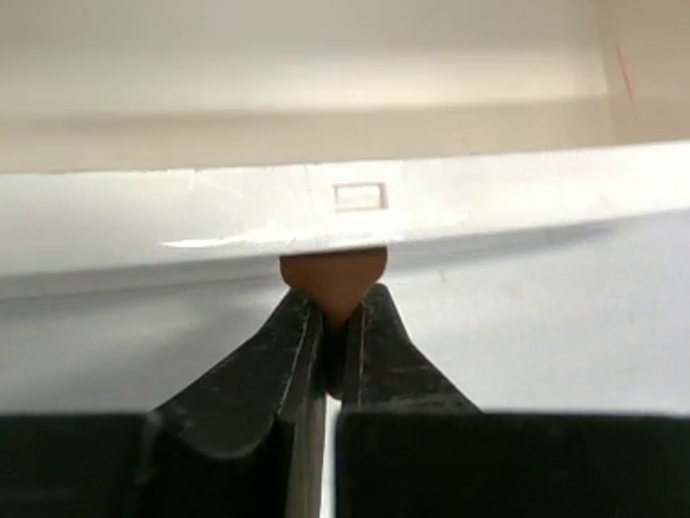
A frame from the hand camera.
Q1. Between the spot at pixel (434, 266) and the spot at pixel (20, 179), what's the distance?
(A) 0.061m
(B) 0.124m
A1. (B) 0.124m

Q2. What's the camera depth reading for the spot at pixel (434, 266)?
(A) 0.107m
(B) 0.197m
A2. (B) 0.197m

Q3. Tell me by how much the spot at pixel (367, 66) is farther from the camera than the spot at pixel (6, 51).
(A) 0.031m
(B) 0.061m
(C) 0.086m
(D) 0.044m
A3. (A) 0.031m

Q4. From the spot at pixel (367, 66), how far is the spot at pixel (6, 51)?
(A) 0.041m
(B) 0.088m
A4. (B) 0.088m

Q5. Which lies at a shorter distance from the camera: the spot at pixel (20, 179) or the spot at pixel (589, 48)?
(A) the spot at pixel (589, 48)
(B) the spot at pixel (20, 179)
A5. (B) the spot at pixel (20, 179)

Q6. i need the depth for the spot at pixel (449, 328)
(A) 0.032m
(B) 0.196m
(C) 0.107m
(D) 0.059m
A6. (B) 0.196m

